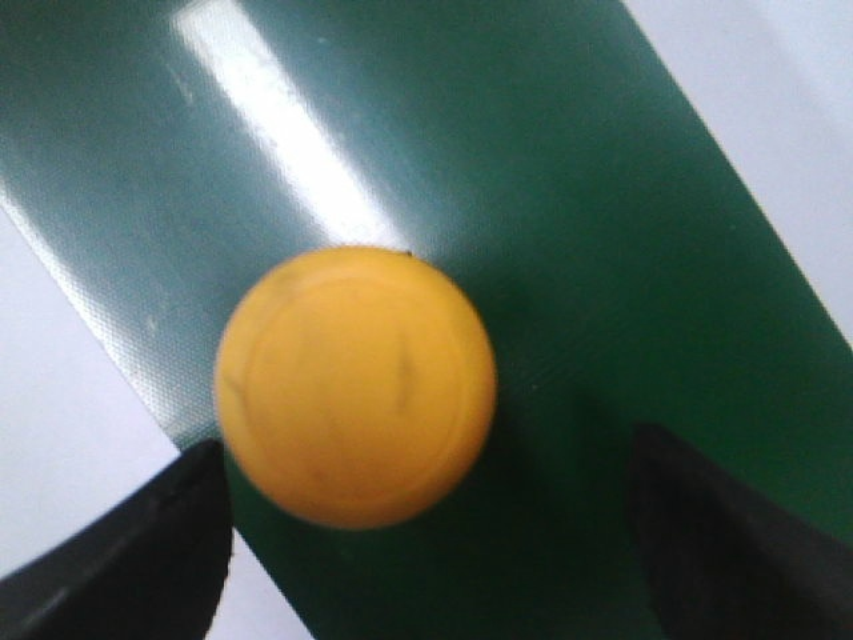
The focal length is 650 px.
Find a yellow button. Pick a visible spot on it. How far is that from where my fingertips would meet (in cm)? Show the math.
Where the fingertips would meet: pixel (439, 484), depth ≈ 11.7 cm
Yellow button: pixel (356, 360), depth ≈ 10.5 cm
Forward = object depth - fingertip depth = 10.5 - 11.7 = -1.2 cm
Right of the fingertips ≈ -1.4 cm
Down from the fingertips ≈ -2.3 cm
Straight-line distance = sqrt(forward^2 + right^2 + down^2) = sqrt((-1.2)^2 + (-1.4)^2 + (-2.3)^2) = 2.9 cm
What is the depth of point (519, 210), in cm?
15.6
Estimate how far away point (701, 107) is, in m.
0.232
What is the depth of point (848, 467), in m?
0.162
